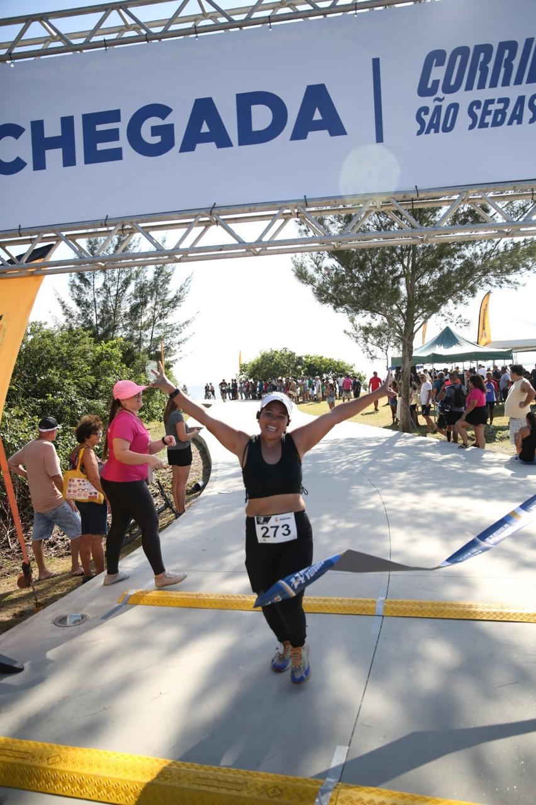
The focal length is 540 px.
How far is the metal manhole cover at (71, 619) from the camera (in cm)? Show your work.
Opposite edges: (53, 622), (88, 617)
Real size: about 29.3 cm
Apparent size = sqrt((88 - 53)^2 + (622 - 617)^2) = 35 px
Depth = focal length * real size / apparent size = 540 * 29.3 / 35 = 452.1 cm
